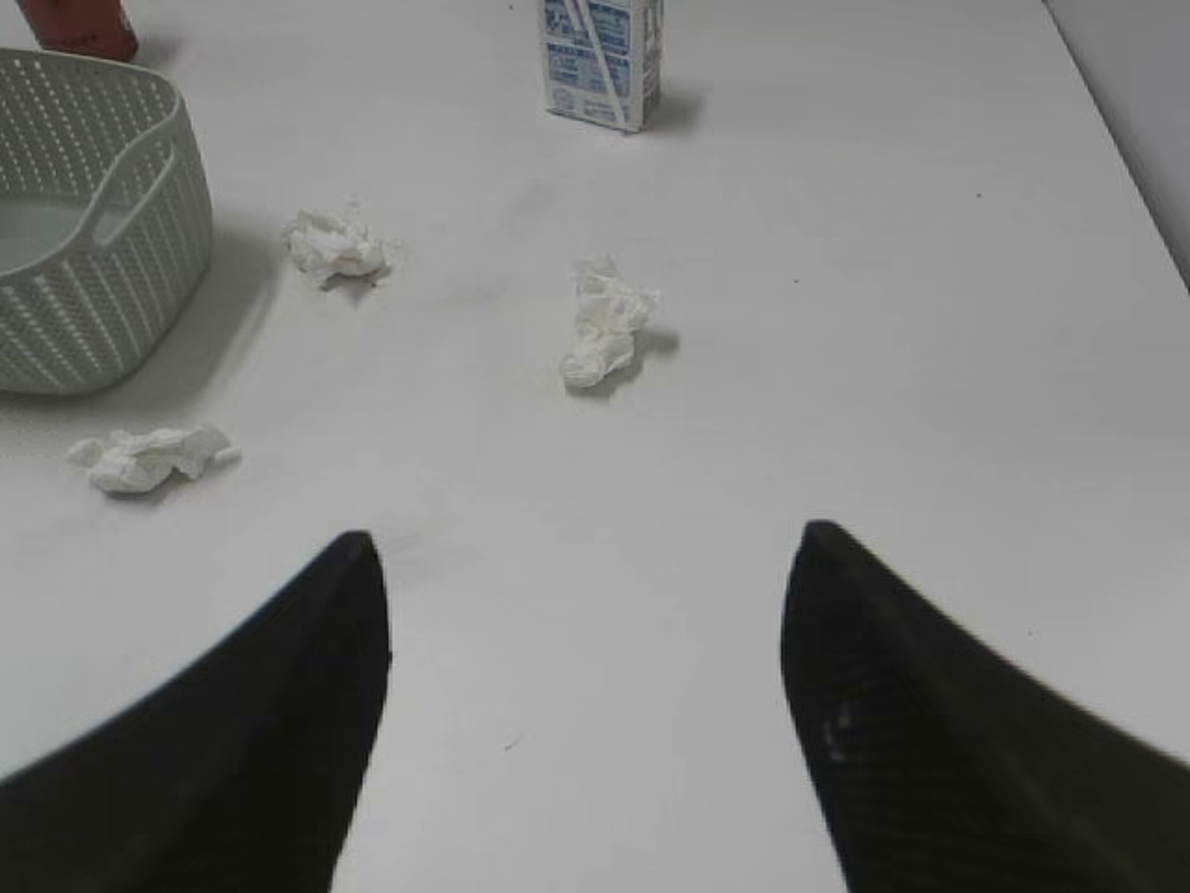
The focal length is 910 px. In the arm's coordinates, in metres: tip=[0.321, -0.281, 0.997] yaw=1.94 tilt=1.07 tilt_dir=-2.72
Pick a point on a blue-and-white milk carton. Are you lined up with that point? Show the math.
Blue-and-white milk carton: at (605, 62)
Spot straight below the gripper: (646, 887)
Offset right in the image ~ -0.001 m
Offset up in the image ~ 0.388 m
Image right, in the arm's axes = (cos(yaw), sin(yaw)) = (cos(1.94), sin(1.94)) = (-0.361, 0.933)
Image up, in the arm's axes = (-sin(yaw), cos(yaw)) = (-0.933, -0.361)
Move = offset right * image right + offset up * image up = -0.001 * (-0.361, 0.933) + 0.388 * (-0.933, -0.361) = (-0.362, -0.141) m
Goal = tip + move = (0.321, -0.281) + (-0.362, -0.141) = (-0.041, -0.422) m
Length of the move = sqrt((-0.362)**2 + (-0.141)**2) = 0.388 m
Lined up (within 0.02 m)? 0.388 >= 0.02, so no
